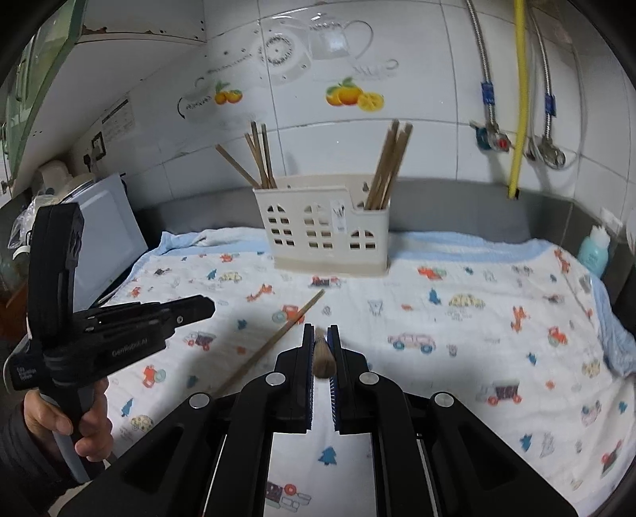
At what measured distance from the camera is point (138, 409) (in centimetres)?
20.9

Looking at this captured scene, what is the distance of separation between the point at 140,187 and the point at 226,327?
1.818 feet

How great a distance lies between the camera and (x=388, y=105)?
337 mm

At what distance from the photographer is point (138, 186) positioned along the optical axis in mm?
546

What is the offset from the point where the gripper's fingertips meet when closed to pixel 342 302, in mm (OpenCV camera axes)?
(32, 7, 201)

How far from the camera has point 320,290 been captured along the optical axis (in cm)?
35.7

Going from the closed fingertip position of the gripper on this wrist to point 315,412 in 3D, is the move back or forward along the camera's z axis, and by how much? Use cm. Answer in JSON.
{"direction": "forward", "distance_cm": 8.1}

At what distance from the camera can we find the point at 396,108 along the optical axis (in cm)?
33.7

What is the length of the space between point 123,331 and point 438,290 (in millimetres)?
357

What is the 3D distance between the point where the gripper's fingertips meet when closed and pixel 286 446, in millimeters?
140

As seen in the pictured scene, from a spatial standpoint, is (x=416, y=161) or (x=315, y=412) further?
(x=416, y=161)

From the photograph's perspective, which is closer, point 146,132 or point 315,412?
point 315,412

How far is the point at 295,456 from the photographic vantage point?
0.174 metres

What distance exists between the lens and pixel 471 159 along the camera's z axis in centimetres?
35.1

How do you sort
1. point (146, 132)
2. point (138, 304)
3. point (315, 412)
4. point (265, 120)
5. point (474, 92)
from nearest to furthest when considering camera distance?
point (138, 304), point (315, 412), point (474, 92), point (265, 120), point (146, 132)

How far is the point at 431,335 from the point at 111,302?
1.978 ft

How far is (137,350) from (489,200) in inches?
20.66

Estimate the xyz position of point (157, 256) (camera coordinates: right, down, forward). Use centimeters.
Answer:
(-41.5, -3.6, 53.6)

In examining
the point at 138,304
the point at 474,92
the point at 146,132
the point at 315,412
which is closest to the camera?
the point at 138,304

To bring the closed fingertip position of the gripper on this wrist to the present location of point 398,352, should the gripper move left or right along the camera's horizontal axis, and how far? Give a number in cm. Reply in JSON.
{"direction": "right", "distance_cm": 8.9}

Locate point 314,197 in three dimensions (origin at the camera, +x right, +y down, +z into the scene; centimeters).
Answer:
(-0.4, -9.6, 31.1)

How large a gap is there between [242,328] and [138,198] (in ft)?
1.935

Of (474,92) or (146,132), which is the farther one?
(146,132)

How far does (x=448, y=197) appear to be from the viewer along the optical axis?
38.3cm

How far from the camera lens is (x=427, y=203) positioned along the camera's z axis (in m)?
0.401

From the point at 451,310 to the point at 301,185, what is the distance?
289mm

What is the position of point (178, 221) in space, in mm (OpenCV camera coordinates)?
(-361, -127, 555)
